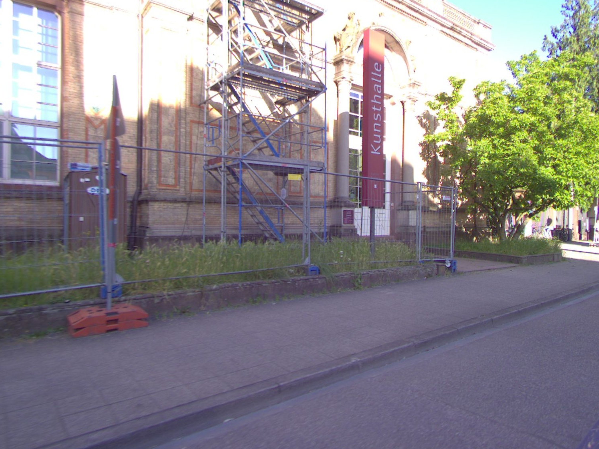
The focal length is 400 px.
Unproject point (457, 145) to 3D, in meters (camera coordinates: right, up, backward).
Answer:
(6.34, 3.04, -15.89)

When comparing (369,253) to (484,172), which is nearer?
(369,253)

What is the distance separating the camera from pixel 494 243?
48.5 ft

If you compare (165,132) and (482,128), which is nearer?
(165,132)

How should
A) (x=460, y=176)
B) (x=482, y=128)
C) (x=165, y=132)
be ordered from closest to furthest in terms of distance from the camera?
1. (x=165, y=132)
2. (x=482, y=128)
3. (x=460, y=176)

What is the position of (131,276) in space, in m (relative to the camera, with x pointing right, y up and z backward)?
(-2.33, -0.69, -5.50)

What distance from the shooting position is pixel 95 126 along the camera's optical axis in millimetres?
9874

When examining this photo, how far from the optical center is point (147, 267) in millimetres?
5988

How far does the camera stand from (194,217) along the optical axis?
34.6ft

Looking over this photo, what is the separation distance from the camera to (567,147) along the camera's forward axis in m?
12.6

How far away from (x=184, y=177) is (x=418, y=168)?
9.97 meters

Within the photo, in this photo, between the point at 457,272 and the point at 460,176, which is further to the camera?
the point at 460,176

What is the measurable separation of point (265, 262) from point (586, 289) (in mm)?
7331

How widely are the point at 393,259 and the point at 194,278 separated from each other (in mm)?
4754

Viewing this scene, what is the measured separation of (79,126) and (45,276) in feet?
19.5

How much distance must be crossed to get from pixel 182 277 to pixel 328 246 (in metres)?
4.31

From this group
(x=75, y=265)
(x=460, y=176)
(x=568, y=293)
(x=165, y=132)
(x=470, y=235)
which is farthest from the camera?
(x=470, y=235)

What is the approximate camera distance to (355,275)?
789 centimetres

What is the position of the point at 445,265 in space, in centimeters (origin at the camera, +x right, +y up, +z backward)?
(364, -99, -990)

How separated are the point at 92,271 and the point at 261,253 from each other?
2.94m

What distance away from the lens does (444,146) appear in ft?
50.4

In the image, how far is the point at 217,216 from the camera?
35.6ft

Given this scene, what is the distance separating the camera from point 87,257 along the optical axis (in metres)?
5.81
